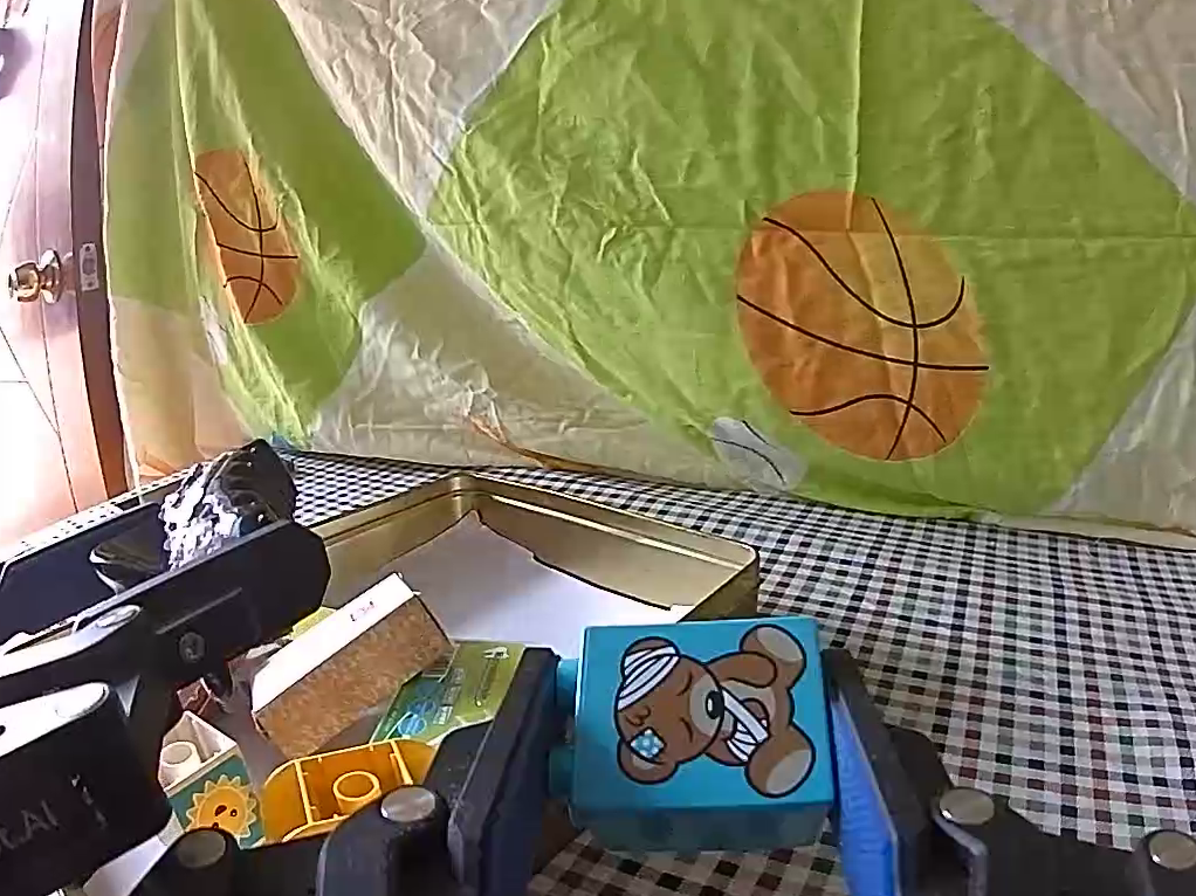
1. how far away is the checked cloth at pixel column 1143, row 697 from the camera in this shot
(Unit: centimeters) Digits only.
26.4
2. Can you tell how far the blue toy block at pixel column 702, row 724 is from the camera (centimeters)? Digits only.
10.0
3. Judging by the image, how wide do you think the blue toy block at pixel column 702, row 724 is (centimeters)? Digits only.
3.8
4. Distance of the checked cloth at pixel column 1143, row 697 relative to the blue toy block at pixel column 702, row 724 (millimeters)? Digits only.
269
